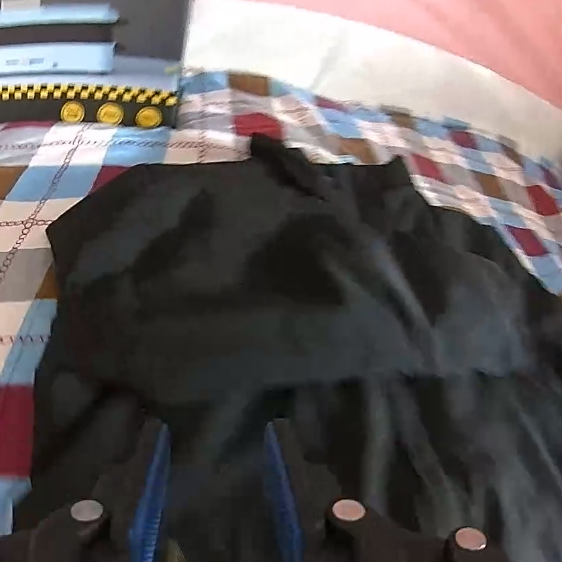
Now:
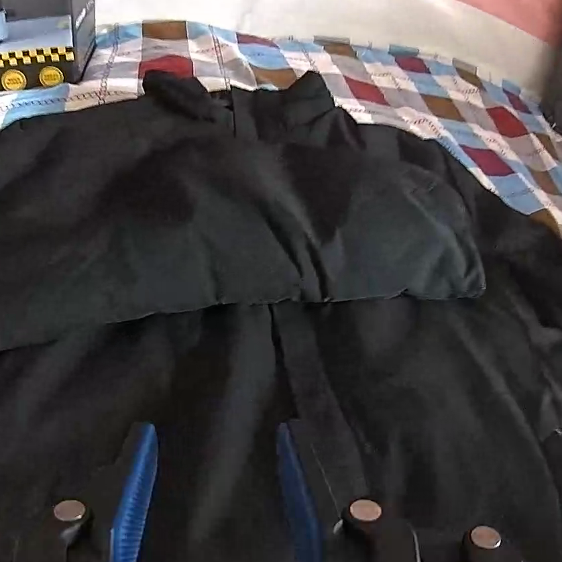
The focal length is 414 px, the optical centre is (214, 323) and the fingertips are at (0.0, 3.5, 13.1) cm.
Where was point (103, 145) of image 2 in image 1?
[237, 213]
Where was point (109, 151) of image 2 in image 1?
[243, 220]
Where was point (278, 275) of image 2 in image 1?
[397, 355]
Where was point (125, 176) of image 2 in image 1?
[264, 250]
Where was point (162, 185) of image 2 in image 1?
[299, 263]
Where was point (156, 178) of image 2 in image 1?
[292, 255]
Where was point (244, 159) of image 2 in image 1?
[361, 243]
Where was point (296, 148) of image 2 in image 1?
[399, 237]
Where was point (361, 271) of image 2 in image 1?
[455, 355]
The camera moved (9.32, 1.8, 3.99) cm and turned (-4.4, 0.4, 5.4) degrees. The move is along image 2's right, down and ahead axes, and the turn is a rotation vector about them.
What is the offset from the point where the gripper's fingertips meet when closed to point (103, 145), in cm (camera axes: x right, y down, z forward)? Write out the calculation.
In image 1: (237, 213)
Lens distortion: too large to triangulate
Estimated depth: about 28.7 cm
Right of the camera: about -8.4 cm
Down from the camera: about -13.6 cm
From the fingertips = (right, down, depth) - fingertips = (-8.4, -13.6, 28.7) - (0.0, 3.5, 13.1) = (-8.4, -17.1, 15.6) cm
If I closed now, would that point be between the fingertips? no
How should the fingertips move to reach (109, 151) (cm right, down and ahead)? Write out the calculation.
In image 1: (243, 220)
Lens distortion: too large to triangulate
Estimated depth: about 28.3 cm
Right of the camera: about -7.8 cm
Down from the camera: about -12.9 cm
From the fingertips = (right, down, depth) - fingertips = (-7.8, -12.9, 28.3) - (0.0, 3.5, 13.1) = (-7.8, -16.4, 15.2) cm
If I closed now, would that point be between the fingertips? no
